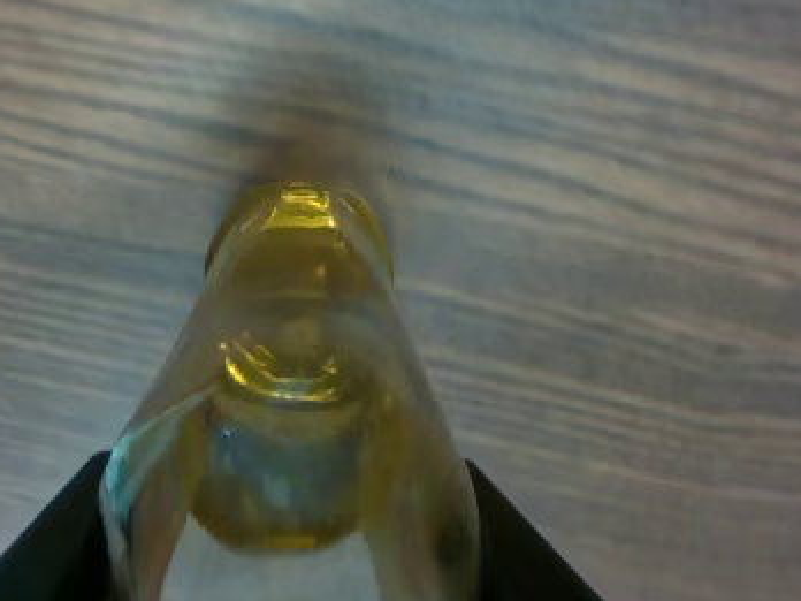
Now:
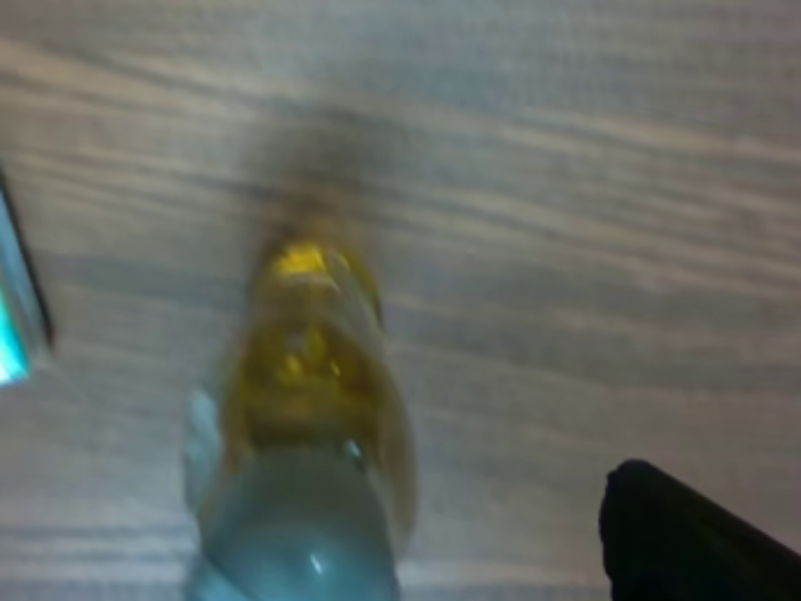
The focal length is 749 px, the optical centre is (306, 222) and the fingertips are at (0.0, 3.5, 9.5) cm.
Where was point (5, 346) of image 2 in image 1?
out of view
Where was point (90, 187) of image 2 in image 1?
[18, 123]
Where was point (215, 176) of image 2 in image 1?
[188, 112]
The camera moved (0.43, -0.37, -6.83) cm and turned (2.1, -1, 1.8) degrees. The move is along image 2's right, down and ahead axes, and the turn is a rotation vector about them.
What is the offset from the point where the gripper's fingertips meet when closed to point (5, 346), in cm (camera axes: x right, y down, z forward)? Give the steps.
Same point in image 1: out of view, so can't triangulate
Estimated depth: about 24.3 cm
Right of the camera = (x - centre x) * depth / focal length = (5 - 306) * 24.3 / 749 = -9.8 cm
Down from the camera = (y - centre y) * depth / focal length = (346 - 222) * 24.3 / 749 = 4.0 cm
Offset = (right, down, depth) - fingertips = (-9.8, 4.0, 24.3) - (0.0, 3.5, 9.5) = (-9.8, 0.5, 14.8) cm
Between the fingers? no
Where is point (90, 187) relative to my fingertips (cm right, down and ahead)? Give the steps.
Same point in image 1: (18, 123)
Lens distortion: small
Without the rotation = (18, 123) rotated by (-2.1, 1, -1.8) degrees = (32, 160)
Disparity in x = 32 - 90 = -58 px
Pixels from centre = 32 - 306 = -274 px
Depth = (focal length * move right - pixels from centre * move ahead) / disparity = (749 * 0.43 - (-274) * (-6.83)) / (-58) = (322.07 - 1871.42) / (-58) = -1549.35 / (-58) = 26.7 cm
Right of the camera = (x - centre x) * depth / focal length = (90 - 306) * 26.7 / 749 = -7.7 cm
Down from the camera = (y - centre y) * depth / focal length = (187 - 222) * 26.7 / 749 = -1.2 cm
Offset = (right, down, depth) - fingertips = (-7.7, -1.2, 26.7) - (0.0, 3.5, 9.5) = (-7.7, -4.7, 17.2) cm
Between the fingers? no
